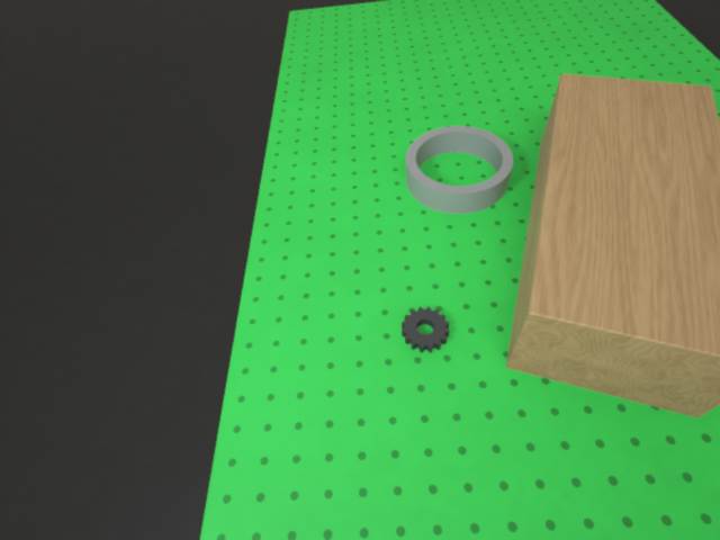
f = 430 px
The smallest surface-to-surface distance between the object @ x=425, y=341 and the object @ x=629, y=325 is 1.6 inches.
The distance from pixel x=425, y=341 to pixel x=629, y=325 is 4.8 inches.
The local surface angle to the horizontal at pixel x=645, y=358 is 90 degrees.
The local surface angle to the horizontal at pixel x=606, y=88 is 0 degrees.
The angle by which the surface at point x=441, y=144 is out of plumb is 0 degrees.
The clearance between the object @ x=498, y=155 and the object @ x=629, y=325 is 0.9 inches.
